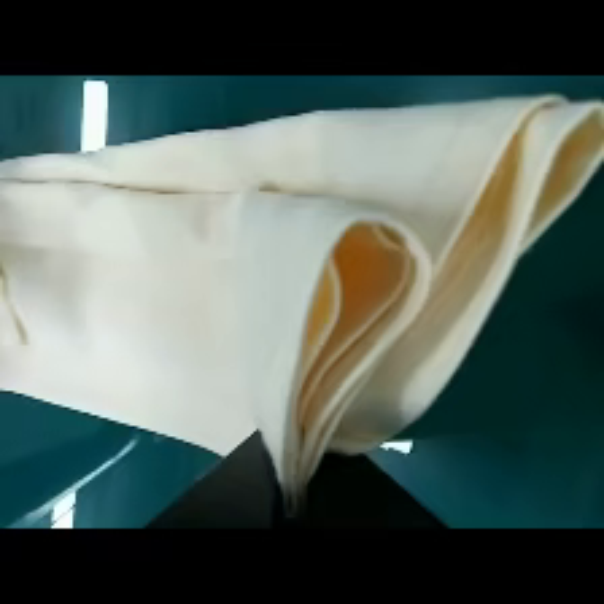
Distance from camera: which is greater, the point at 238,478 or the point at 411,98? the point at 411,98
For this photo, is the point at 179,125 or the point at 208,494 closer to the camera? the point at 208,494
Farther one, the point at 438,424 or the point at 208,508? the point at 438,424
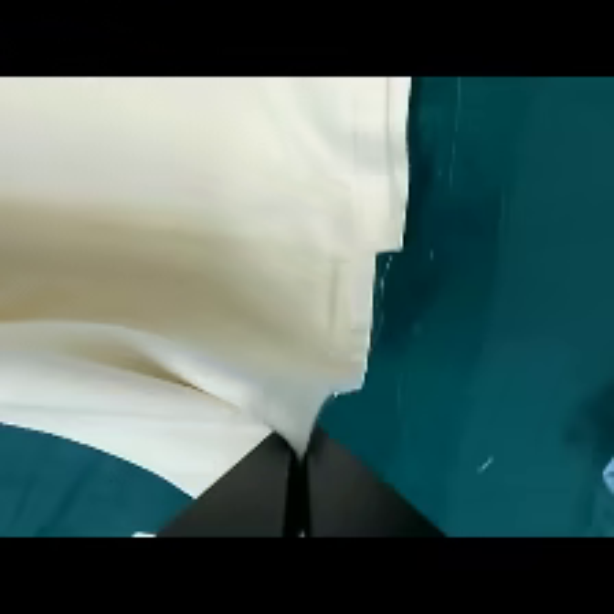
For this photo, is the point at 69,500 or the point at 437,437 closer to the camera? the point at 437,437
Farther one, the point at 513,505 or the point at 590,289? the point at 513,505
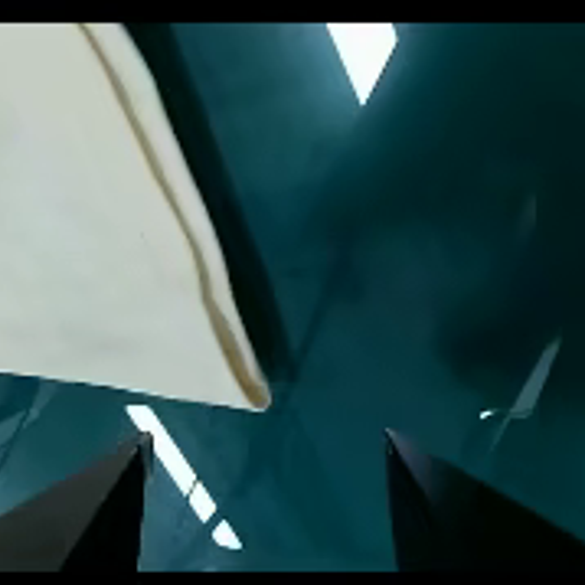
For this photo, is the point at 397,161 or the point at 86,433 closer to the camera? the point at 397,161
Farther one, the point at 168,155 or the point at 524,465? the point at 524,465
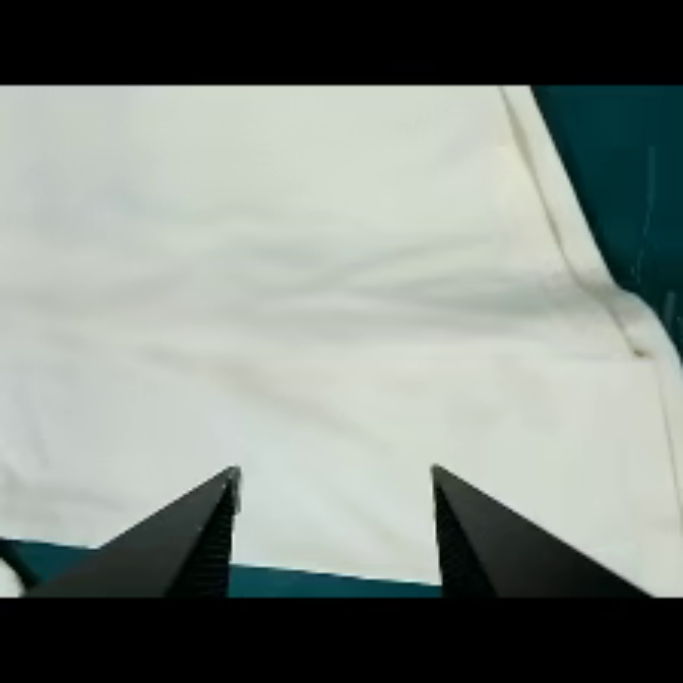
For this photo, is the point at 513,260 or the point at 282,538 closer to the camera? the point at 513,260
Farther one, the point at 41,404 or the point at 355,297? the point at 41,404
